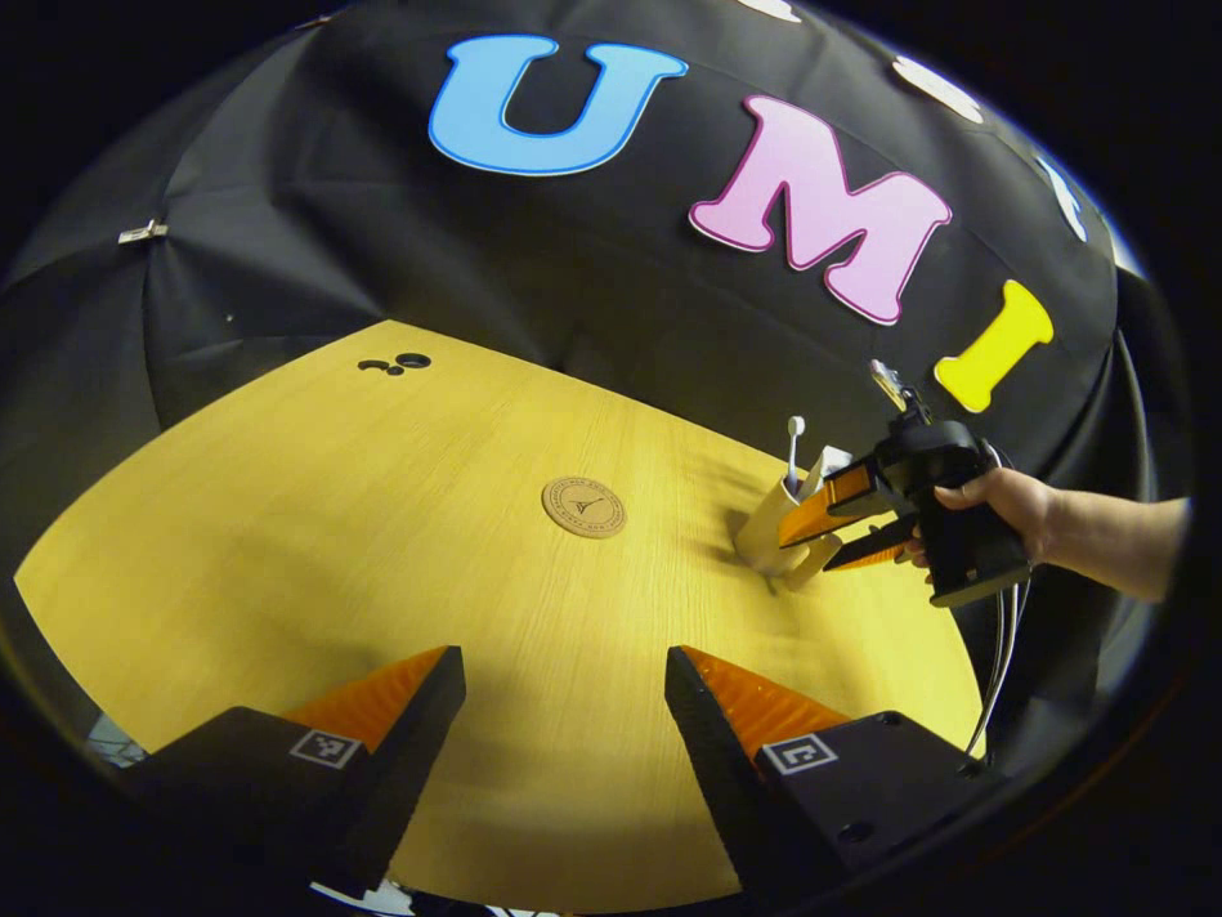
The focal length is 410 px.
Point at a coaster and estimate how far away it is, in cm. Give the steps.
Pixel: (581, 504)
Edge pixels: (542, 493), (626, 521)
Span in pixels = sqrt((626 - 542)**2 + (521 - 493)**2) = 89 px
Actual span ~ 9.1 cm
Distance from the camera = focal length * actual span / span in pixels = 410 * 9.1 / 89 = 41.9 cm
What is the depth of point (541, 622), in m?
0.285
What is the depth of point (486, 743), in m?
0.193
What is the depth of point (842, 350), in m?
0.507
